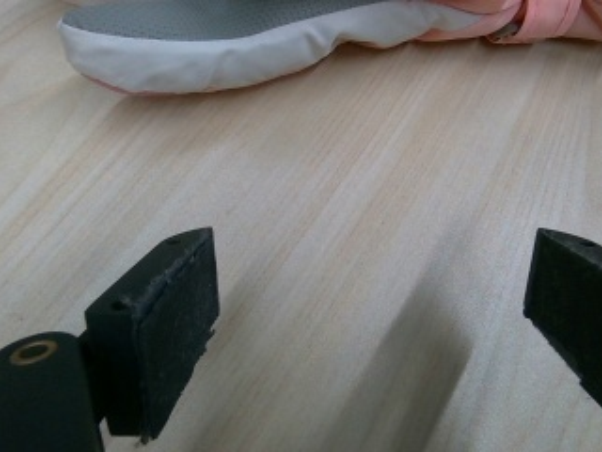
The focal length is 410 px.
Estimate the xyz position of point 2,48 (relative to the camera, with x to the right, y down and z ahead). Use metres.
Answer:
(-0.097, -0.058, 0.142)

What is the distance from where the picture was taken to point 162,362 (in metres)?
0.070

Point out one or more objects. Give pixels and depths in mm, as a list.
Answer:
- grey-palmed glove (249, 32): 123 mm

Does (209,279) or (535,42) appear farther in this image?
(535,42)

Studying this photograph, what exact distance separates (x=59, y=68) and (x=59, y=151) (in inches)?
1.25

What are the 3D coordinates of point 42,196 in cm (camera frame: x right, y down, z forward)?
(-7.4, -0.8, 12.4)

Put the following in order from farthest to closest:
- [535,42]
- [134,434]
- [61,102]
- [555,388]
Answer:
1. [535,42]
2. [61,102]
3. [555,388]
4. [134,434]

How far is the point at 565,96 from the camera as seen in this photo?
14.9 centimetres

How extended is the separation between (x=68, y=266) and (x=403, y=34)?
0.127 metres

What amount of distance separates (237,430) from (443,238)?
3.15 inches

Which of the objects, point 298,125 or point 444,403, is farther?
point 298,125

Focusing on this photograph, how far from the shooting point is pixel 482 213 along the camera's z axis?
0.129 metres

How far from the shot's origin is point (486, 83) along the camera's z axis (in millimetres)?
149

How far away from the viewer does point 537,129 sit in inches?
5.63

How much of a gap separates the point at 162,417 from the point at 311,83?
0.373 ft

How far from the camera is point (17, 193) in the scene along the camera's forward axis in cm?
12.4

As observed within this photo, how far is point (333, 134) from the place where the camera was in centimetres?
13.7

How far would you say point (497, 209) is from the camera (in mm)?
130
